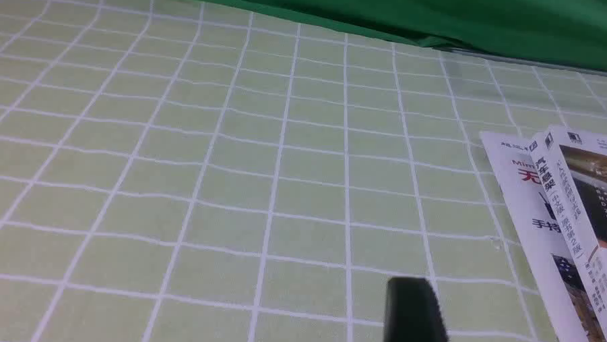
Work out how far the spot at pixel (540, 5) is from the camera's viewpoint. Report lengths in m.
0.593 m
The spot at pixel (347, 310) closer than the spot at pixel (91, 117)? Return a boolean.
true
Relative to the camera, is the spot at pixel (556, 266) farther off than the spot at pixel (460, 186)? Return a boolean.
false
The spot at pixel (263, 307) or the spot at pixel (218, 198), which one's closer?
the spot at pixel (263, 307)
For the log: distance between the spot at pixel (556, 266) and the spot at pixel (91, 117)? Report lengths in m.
0.330 m
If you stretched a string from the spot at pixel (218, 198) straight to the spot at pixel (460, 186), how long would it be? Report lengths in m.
0.171 m
